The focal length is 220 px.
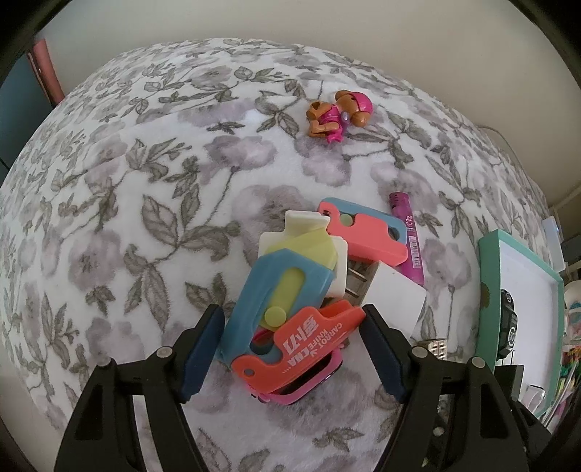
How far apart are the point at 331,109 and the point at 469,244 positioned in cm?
19.7

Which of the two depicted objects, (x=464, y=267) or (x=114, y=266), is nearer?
(x=114, y=266)

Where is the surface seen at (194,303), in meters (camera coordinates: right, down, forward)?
(-0.065, 0.037, 0.140)

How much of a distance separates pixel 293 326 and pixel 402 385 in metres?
0.058

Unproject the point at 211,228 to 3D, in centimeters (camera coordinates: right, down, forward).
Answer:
(-5.8, -1.6, 15.8)

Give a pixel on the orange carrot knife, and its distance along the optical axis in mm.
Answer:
(301, 349), 103 mm

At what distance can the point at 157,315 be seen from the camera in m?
0.133

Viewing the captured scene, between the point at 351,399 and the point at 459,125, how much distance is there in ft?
1.414

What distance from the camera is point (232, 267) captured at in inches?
5.94

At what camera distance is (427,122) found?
239 mm

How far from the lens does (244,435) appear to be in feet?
0.365

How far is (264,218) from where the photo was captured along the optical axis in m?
0.165

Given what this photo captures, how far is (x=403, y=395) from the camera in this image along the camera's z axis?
5.8 cm

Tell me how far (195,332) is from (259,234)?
0.090m

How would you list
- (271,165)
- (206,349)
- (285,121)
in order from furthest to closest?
(285,121)
(271,165)
(206,349)

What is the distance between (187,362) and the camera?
0.068 meters

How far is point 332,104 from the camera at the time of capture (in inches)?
7.35

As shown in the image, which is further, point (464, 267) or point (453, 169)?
point (453, 169)
